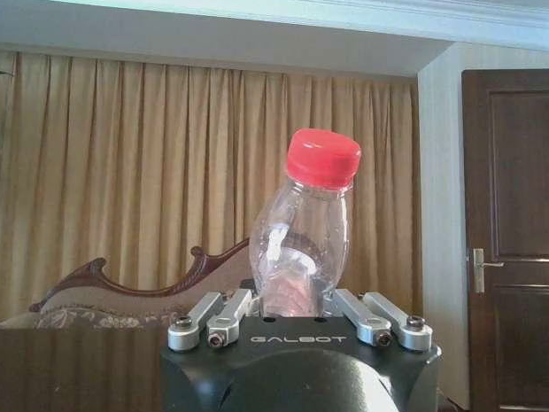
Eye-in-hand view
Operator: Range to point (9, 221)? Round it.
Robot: 8 ft
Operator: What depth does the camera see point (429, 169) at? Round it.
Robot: 8 ft
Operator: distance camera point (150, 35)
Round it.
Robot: 7 ft
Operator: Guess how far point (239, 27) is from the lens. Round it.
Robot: 7 ft
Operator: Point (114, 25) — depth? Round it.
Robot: 7 ft
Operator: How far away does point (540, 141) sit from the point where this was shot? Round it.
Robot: 6 ft
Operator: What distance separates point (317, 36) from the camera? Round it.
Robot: 7 ft
